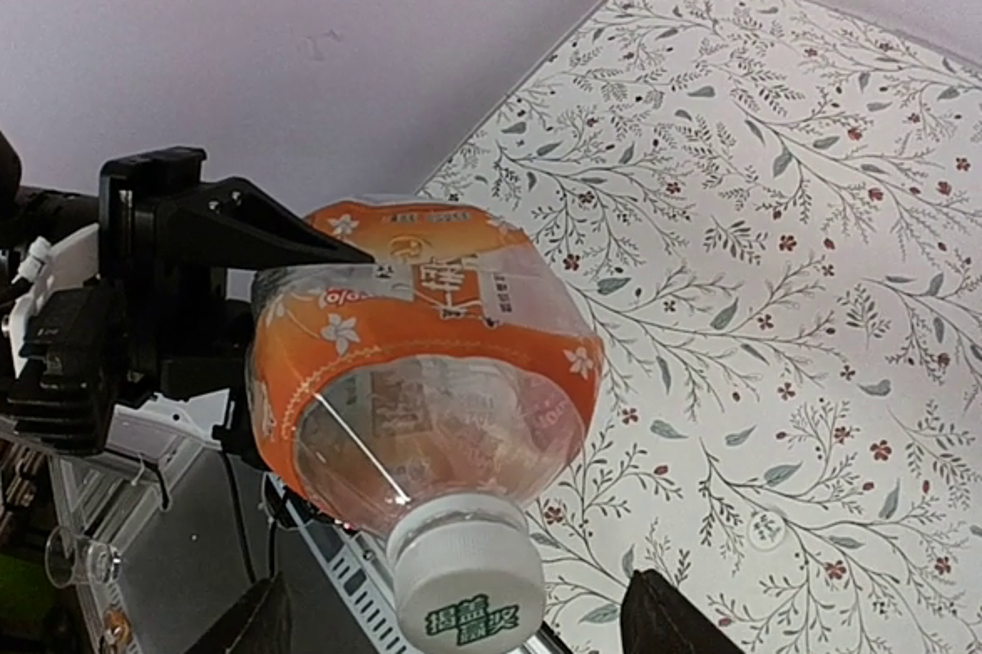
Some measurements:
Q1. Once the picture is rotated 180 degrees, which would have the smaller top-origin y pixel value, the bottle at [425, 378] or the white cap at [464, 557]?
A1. The white cap

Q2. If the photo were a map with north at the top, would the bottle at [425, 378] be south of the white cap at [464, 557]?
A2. No

